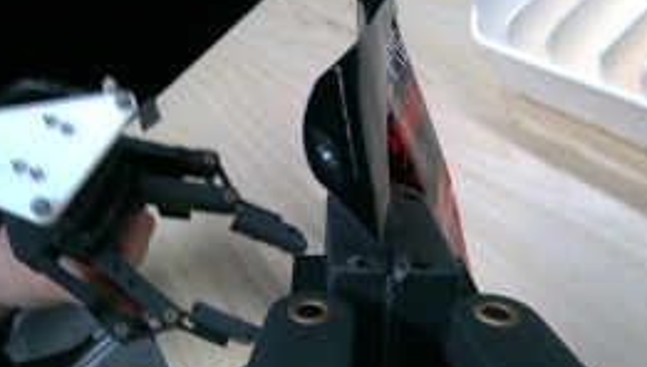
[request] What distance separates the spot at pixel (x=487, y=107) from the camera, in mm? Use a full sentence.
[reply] The range from the camera to the spot at pixel (x=487, y=107) is 335 millimetres.
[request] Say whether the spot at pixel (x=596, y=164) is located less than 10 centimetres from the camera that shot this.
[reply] no
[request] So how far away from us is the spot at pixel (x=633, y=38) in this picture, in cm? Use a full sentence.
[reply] Relative to the camera, the spot at pixel (x=633, y=38) sits at a depth of 24.1 centimetres.
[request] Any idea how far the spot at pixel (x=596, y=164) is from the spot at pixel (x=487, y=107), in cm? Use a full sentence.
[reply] The Euclidean distance from the spot at pixel (x=596, y=164) to the spot at pixel (x=487, y=107) measures 7.8 centimetres.
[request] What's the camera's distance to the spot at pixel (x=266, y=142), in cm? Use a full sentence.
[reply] From the viewpoint of this photo, the spot at pixel (x=266, y=142) is 42.2 centimetres away.
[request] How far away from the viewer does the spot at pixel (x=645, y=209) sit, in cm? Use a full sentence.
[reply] The spot at pixel (x=645, y=209) is at a depth of 25.5 centimetres.
